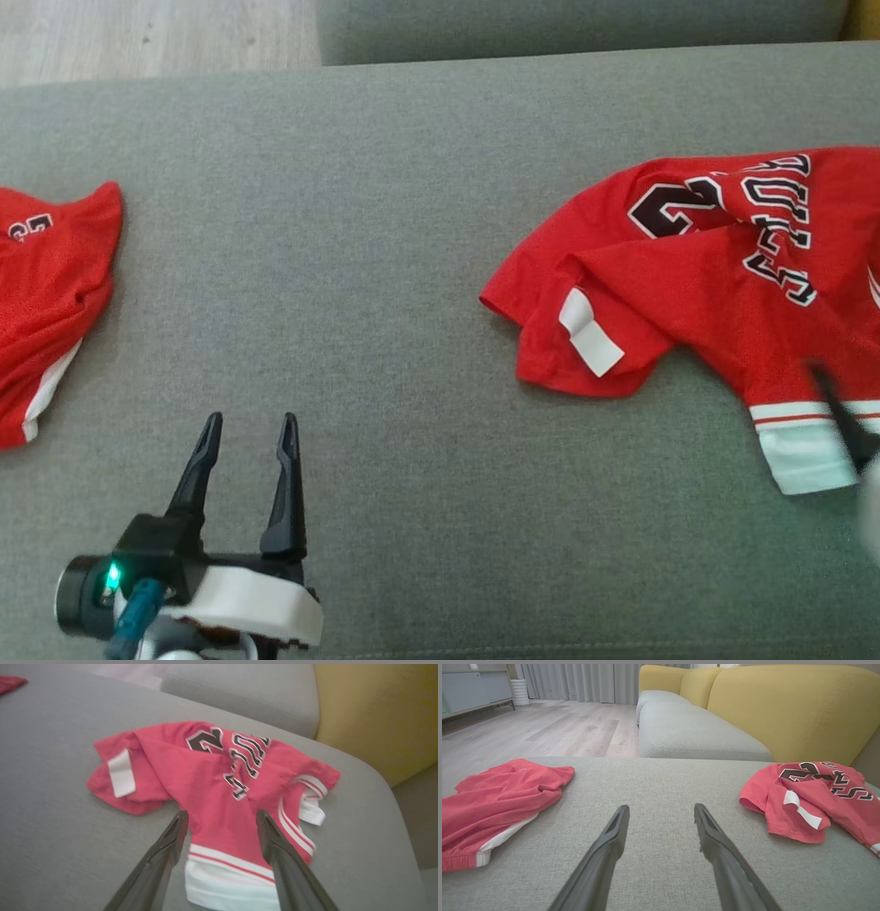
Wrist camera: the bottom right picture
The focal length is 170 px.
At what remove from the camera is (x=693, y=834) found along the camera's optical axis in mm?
231

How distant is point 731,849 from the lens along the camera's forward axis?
0.235ft

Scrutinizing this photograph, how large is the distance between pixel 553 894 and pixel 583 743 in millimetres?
1551

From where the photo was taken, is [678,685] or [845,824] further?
[678,685]

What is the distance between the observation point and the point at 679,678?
2435 millimetres

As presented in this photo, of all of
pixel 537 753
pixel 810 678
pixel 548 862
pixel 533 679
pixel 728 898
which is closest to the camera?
pixel 728 898

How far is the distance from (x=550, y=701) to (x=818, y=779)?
13.161 feet

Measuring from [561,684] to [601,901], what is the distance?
13.581 feet

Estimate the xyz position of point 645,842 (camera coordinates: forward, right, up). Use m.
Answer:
(0.215, -0.020, -0.061)

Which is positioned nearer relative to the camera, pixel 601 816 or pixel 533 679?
pixel 601 816

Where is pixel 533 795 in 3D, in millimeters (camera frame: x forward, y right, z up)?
(211, -165, 0)

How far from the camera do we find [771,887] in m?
0.184

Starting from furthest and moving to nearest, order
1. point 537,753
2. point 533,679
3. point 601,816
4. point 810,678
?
1. point 533,679
2. point 537,753
3. point 810,678
4. point 601,816

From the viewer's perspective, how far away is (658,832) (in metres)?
0.229

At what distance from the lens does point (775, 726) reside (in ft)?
2.483

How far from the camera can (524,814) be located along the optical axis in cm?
21.1

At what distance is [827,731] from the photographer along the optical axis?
1.937 ft

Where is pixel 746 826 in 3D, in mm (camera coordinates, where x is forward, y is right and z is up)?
(250, 129, -47)

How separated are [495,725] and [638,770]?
90.87 inches

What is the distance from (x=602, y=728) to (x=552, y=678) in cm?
224.1

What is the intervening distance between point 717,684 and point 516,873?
167.7 cm

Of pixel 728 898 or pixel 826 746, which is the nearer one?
pixel 728 898

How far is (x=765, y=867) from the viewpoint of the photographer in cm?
20.1
